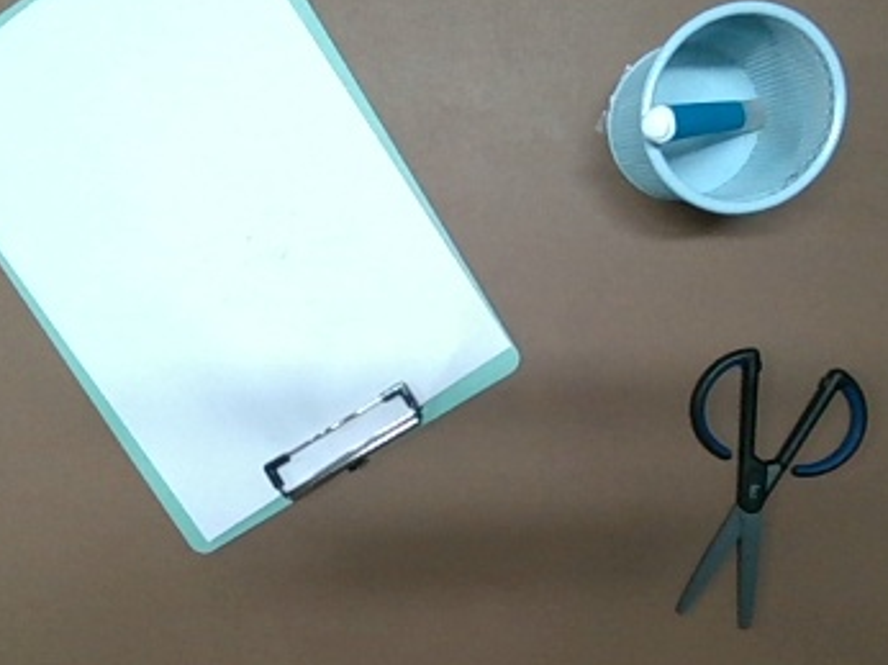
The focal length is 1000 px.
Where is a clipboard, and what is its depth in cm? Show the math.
Position in the image: (162, 145)
Edge pixels: (45, 329), (374, 110)
Apparent span = sqrt((374 - 45)^2 + (329 - 110)^2) = 395 px
True span ≈ 22.2 cm
Distance = focal length * true span / apparent span = 1000 * 22.2 / 395 = 56.2 cm
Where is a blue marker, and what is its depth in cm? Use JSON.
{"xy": [671, 124], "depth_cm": 41.8}
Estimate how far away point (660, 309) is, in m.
0.550
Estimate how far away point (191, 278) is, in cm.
55.5
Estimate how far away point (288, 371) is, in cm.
56.3
